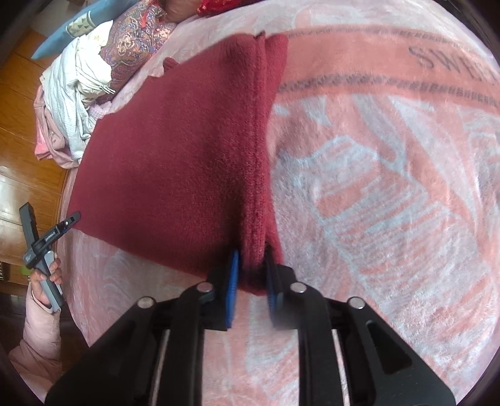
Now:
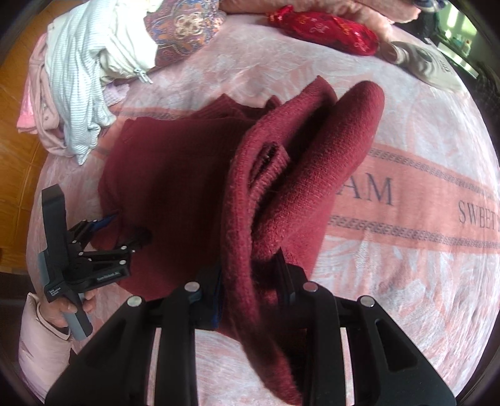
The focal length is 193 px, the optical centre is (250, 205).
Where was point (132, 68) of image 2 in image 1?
[97, 86]
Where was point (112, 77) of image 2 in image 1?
[92, 98]
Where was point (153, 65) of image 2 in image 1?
[110, 79]
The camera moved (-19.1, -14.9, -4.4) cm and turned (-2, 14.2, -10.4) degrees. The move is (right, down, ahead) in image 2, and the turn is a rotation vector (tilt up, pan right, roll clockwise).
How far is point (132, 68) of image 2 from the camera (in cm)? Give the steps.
Same point in image 1: (97, 86)
Lens distortion: too large to triangulate
Depth by eye ~ 25.2 cm
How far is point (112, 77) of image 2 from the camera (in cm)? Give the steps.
Same point in image 1: (92, 98)
Lens distortion: too large to triangulate
Depth by eye ~ 27.6 cm
